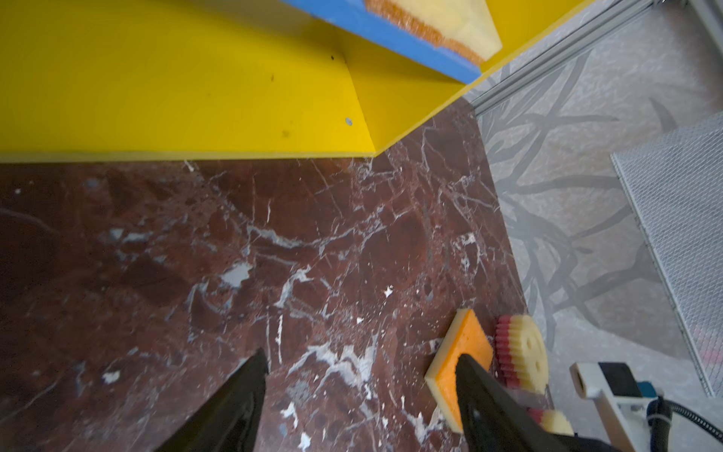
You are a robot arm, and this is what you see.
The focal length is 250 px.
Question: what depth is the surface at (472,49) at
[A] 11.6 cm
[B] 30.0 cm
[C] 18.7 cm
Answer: [C]

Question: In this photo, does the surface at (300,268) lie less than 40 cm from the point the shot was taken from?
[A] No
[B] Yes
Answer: [B]

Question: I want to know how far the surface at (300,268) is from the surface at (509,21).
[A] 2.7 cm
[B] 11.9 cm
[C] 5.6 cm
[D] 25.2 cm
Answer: [D]

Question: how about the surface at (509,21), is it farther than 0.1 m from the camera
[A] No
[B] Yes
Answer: [B]

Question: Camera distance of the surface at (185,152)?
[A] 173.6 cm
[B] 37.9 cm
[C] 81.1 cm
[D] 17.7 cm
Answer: [D]

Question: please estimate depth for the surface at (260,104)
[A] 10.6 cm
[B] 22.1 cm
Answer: [B]

